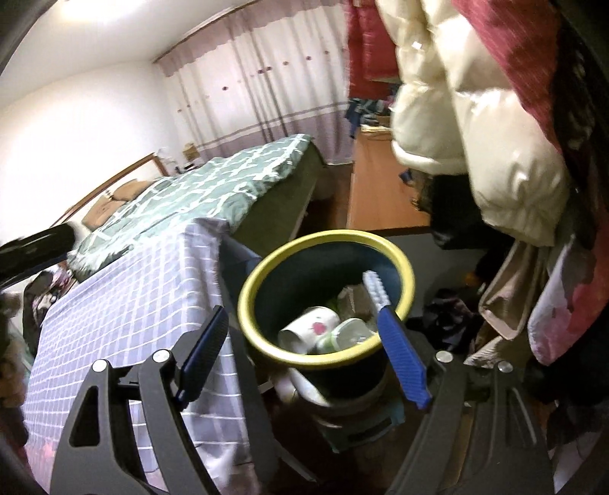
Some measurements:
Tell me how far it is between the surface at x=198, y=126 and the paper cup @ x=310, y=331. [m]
3.51 m.
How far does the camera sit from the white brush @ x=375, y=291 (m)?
0.33 m.
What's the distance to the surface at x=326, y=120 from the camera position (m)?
2.50 m.
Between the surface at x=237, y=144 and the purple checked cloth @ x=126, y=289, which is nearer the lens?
The purple checked cloth @ x=126, y=289.
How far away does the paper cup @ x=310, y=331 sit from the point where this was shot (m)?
0.34 m.
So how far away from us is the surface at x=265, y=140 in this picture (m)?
2.83 m.
